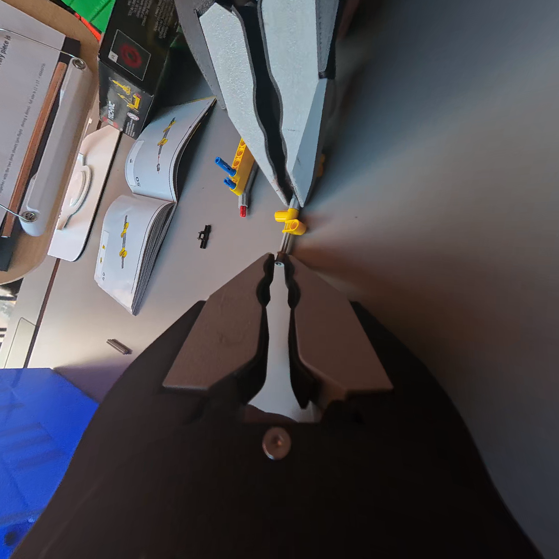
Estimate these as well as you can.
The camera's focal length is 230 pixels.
9 centimetres: is the axle at (285, 240) farther than that from the camera?
1) No 2) Yes
2
am i right that pixel (269, 59) is further from camera than pixel (382, 406)
1) Yes 2) No
1
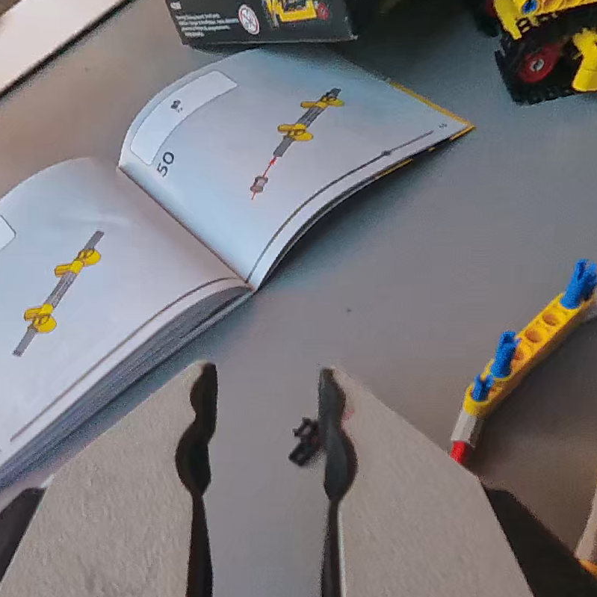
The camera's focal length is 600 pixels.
10 centimetres: is the open instruction booklet at (112, 269) farther than that from the camera?
1) No 2) Yes
2
am i right that pixel (51, 444) is further from camera than pixel (154, 25)
1) No 2) Yes
1
